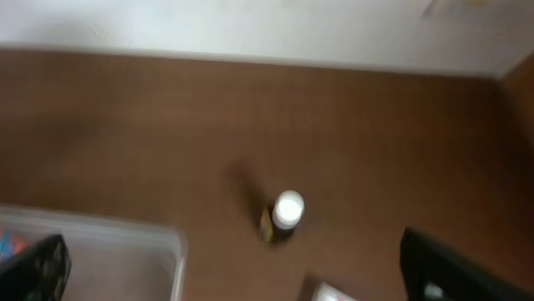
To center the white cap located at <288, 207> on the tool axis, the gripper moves 74 millimeters right and 153 millimeters down.
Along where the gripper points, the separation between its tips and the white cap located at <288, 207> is 222 millimeters.
